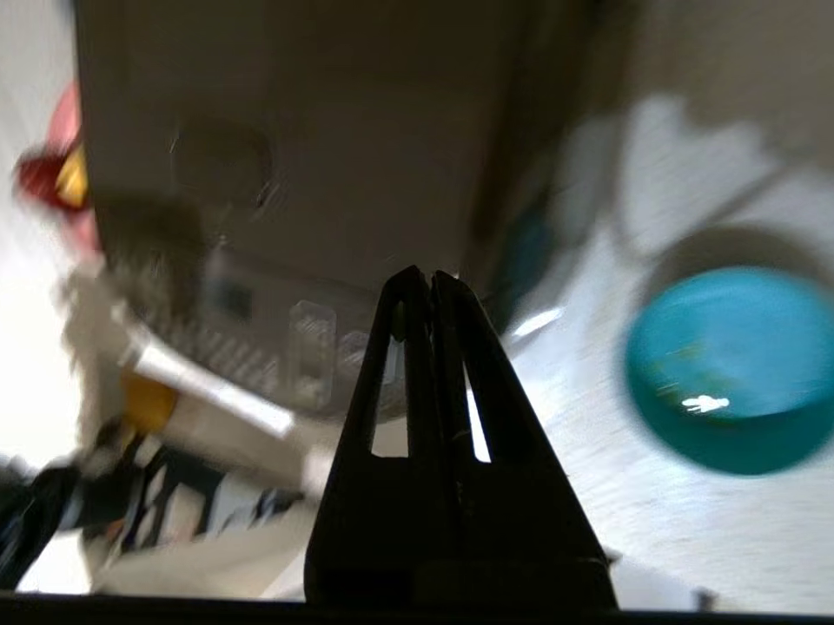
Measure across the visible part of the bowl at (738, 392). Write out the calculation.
Actual span: about 11.7 cm
Edge pixels: (738, 267), (738, 475)
Apparent span = 475 - 267 = 208 px
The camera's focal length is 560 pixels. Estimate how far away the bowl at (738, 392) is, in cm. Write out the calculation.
Depth = focal length * actual span / apparent span = 560 * 11.7 / 208 = 31.5 cm
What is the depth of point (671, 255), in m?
0.340
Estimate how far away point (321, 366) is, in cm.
25.6
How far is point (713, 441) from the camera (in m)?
0.323
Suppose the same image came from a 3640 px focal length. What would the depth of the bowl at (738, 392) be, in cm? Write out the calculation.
Depth = focal length * actual span / apparent span = 3640 * 11.7 / 208 = 204.8 cm
